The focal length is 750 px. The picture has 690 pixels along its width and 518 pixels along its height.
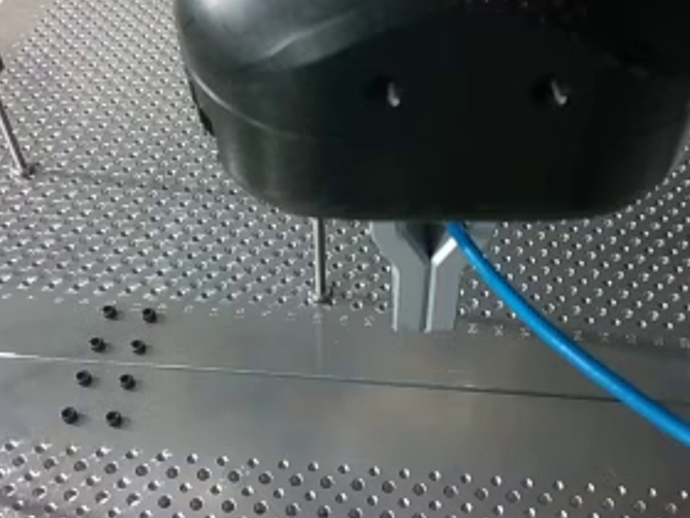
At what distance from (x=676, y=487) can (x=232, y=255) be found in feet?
1.221

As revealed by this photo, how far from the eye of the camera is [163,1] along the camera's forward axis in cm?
88.9

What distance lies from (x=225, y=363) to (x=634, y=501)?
0.294 metres

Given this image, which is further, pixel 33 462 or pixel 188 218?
pixel 188 218

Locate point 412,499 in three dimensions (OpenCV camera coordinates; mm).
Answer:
(44, 155, 478)

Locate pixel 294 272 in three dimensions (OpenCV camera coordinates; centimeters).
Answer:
(-4.1, 1.1, 60.8)

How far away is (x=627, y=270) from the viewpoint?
24.14 inches

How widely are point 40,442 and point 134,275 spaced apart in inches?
6.02

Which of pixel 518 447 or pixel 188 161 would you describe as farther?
pixel 188 161

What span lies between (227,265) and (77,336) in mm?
126

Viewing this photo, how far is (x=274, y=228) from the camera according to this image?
0.644 meters

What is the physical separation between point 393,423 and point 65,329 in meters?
0.255

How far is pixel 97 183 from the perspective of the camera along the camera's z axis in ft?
2.226

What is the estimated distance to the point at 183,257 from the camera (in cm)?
61.9

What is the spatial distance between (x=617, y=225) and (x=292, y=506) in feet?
1.221

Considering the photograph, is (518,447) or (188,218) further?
(188,218)

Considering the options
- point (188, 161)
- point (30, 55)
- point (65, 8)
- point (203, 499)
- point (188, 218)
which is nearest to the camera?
point (203, 499)

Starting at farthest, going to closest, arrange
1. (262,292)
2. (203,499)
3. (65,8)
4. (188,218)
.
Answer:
(65,8)
(188,218)
(262,292)
(203,499)

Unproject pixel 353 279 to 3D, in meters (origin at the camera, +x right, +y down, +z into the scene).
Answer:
(0.007, 0.017, 0.603)

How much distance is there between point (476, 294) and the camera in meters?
0.595

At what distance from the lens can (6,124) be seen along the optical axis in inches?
25.51

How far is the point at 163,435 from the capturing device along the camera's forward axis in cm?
50.8

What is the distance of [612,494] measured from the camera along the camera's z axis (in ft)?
1.576
